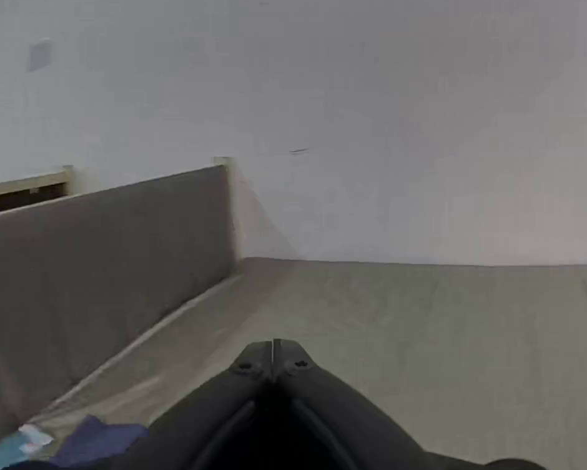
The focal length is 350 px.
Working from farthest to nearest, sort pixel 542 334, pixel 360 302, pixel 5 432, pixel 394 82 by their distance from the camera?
pixel 394 82 → pixel 360 302 → pixel 542 334 → pixel 5 432

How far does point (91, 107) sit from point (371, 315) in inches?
57.04

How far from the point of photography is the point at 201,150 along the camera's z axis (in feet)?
4.21

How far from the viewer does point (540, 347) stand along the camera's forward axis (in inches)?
24.76

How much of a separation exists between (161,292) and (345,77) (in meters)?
0.86

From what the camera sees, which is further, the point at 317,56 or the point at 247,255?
the point at 247,255

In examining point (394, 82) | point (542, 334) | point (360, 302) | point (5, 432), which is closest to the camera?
point (5, 432)

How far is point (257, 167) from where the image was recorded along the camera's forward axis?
124.5 centimetres

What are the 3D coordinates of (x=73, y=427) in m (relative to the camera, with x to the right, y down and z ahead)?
(-0.355, 0.332, 0.466)

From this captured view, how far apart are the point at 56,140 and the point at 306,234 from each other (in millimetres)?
1339

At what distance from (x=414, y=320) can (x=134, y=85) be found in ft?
4.39

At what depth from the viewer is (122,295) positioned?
714 millimetres

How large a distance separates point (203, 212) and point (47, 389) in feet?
2.21

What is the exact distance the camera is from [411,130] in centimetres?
106.7

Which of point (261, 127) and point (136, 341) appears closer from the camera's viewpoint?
point (136, 341)

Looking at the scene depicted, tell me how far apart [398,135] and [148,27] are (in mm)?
1070

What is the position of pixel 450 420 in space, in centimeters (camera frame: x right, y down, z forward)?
(25.3, 30.1, 49.3)

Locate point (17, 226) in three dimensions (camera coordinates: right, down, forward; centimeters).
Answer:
(-45.0, -0.3, 46.7)

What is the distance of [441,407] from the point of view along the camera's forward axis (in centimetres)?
52.4

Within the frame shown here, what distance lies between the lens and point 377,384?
23.75 inches

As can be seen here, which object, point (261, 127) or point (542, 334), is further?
point (261, 127)

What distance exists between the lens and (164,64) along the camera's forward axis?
1.23m

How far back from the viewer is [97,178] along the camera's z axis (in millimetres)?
1458
